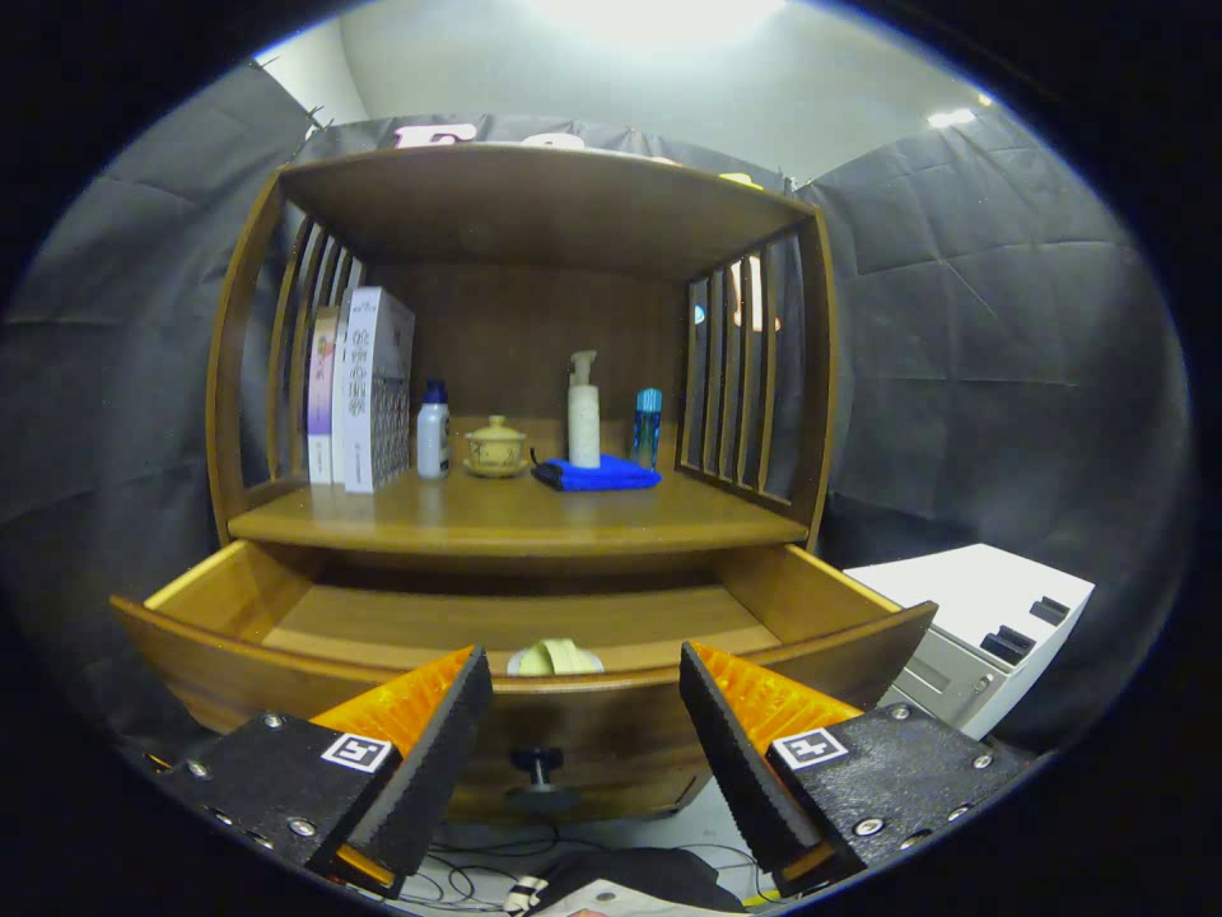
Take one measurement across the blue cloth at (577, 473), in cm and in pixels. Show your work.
Physical span ≈ 14.8 cm
Edges: (534, 475), (653, 470)
Apparent span = √((653 − 534)² + (475 − 470)²) = 119 px
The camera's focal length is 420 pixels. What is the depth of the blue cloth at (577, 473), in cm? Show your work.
Distance from the camera = focal length × physical span ÷ apparent span = 420 × 14.8 ÷ 119 = 52.2 cm
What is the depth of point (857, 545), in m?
0.936
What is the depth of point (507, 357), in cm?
61.0
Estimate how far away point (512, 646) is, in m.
0.339
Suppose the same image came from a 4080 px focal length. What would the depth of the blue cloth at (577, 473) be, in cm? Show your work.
Distance from the camera = focal length × physical span ÷ apparent span = 4080 × 14.8 ÷ 119 = 507.4 cm
